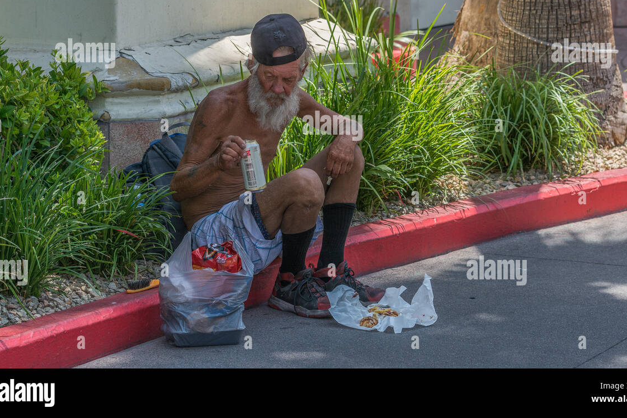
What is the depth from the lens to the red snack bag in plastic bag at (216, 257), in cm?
800.8
